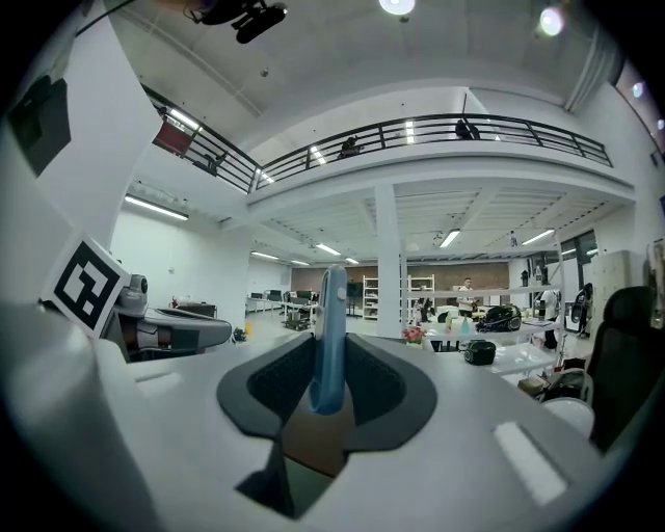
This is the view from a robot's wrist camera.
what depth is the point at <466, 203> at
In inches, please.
Roughly 78.8in from the viewpoint.
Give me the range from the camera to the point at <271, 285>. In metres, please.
6.106m from the camera.
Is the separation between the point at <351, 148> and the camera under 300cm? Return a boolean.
True
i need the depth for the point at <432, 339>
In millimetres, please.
I'd say 1191mm.
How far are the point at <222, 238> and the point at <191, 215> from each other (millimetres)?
Roughly 904mm.
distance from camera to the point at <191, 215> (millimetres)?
Approximately 2593mm.
